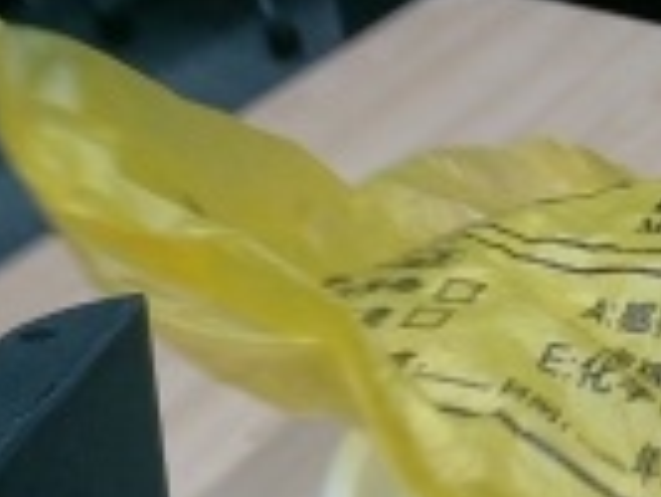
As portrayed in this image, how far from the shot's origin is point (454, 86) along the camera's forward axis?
0.604 meters

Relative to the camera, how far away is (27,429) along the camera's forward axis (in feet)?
0.238

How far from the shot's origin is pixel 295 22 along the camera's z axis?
2175mm

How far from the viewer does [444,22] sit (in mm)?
674

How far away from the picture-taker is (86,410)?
0.081 metres

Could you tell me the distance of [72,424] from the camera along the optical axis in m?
0.078
